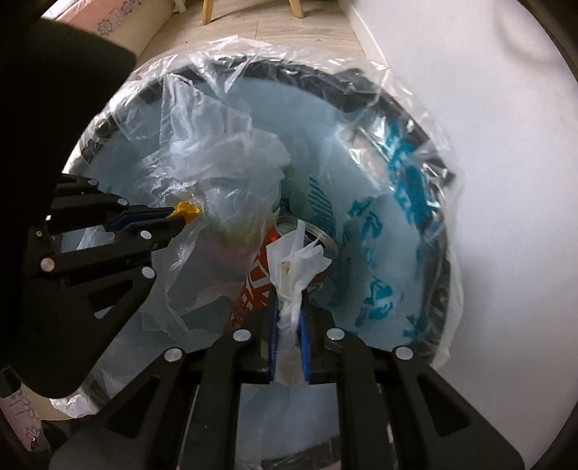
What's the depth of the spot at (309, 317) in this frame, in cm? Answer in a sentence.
The z-distance from the camera to the spot at (309, 317) is 8.7 cm.
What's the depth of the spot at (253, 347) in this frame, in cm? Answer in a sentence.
The z-distance from the camera to the spot at (253, 347) is 7.0 cm.
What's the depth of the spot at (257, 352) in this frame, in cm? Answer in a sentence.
The z-distance from the camera to the spot at (257, 352) is 6.8 cm.
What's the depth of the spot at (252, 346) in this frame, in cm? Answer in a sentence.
The z-distance from the camera to the spot at (252, 346) is 7.0 cm.
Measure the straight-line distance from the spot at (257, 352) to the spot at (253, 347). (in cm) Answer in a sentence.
The segment joining the spot at (257, 352) and the spot at (253, 347) has a length of 0.3 cm.
